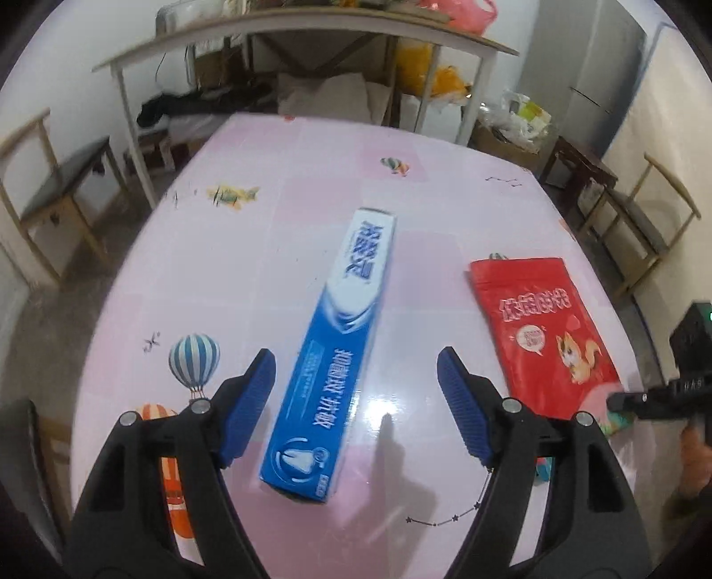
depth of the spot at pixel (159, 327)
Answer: The camera is 174 millimetres from the spot at pixel (159, 327).
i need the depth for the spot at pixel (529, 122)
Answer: Depth: 1259 millimetres.
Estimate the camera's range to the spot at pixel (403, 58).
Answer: Roughly 1149 millimetres.
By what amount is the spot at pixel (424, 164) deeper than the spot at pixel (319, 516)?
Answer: 261 millimetres behind.
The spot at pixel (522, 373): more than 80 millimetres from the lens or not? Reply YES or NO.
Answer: YES
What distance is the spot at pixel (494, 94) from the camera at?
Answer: Maybe 1516 millimetres.
